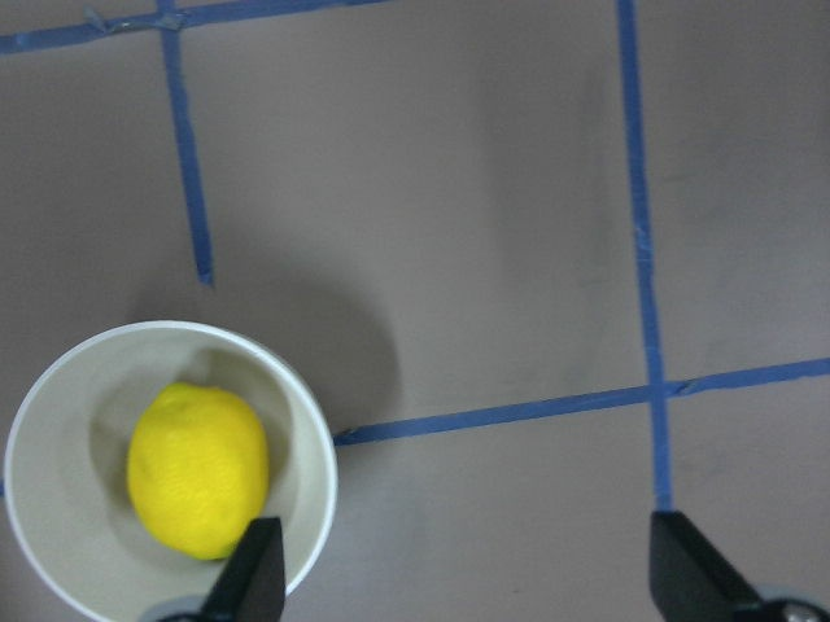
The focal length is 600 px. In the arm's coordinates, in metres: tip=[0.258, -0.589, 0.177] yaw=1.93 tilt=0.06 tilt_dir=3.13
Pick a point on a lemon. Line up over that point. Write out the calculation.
Lemon: pixel (197, 459)
Where the gripper would land: (432, 395)
Gap right in the image ≈ -0.114 m
Gap up in the image ≈ -0.016 m
Image right, in the arm's axes = (cos(yaw), sin(yaw)) = (cos(1.93), sin(1.93)) = (-0.352, 0.936)
Image up, in the arm's axes = (-sin(yaw), cos(yaw)) = (-0.936, -0.352)
Move = gap right × image right + gap up × image up = -0.114 × (-0.352, 0.936) + (-0.016) × (-0.936, -0.352) = (0.055, -0.101) m
New position = tip + move = (0.258, -0.589) + (0.055, -0.101) = (0.313, -0.690) m
Distance to move = √(0.055² + (-0.101)²) = 0.115 m
Lined up before moving (within 0.02 m)? 0.115 ≥ 0.02, so no
